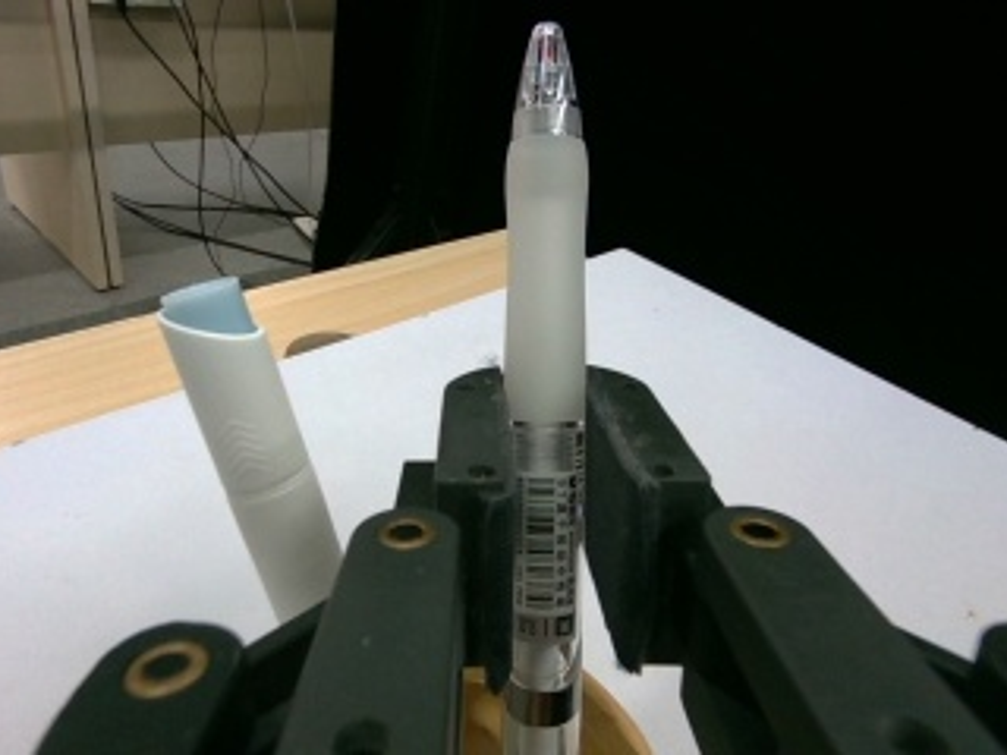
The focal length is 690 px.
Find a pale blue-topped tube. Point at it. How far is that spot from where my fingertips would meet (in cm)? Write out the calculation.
Where the fingertips would meet: at (542, 423), depth ≈ 11.4 cm
Pale blue-topped tube: at (218, 344), depth ≈ 8.8 cm
Ahead = object depth − fingertip depth = 8.8 − 11.4 = -2.6 cm
Right of the fingertips ≈ -4.4 cm
Down from the fingertips ≈ -1.2 cm
Total distance = √(ahead² + right² + down²) = √((-2.6)² + (-4.4)² + (-1.2)²) = 5.2 cm
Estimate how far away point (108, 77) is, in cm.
143.4
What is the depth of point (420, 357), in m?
0.352
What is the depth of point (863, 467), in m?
0.336
